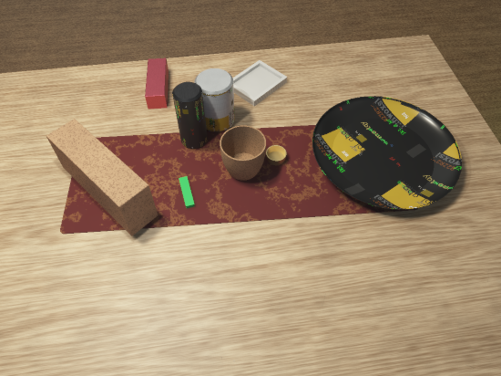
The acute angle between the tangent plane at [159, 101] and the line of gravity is 0°.
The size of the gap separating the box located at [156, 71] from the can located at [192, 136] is 0.086 m.
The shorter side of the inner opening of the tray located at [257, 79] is 0.070 m.
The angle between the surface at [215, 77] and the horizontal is 0°.
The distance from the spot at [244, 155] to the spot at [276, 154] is 0.063 m.
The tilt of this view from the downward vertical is 35°.
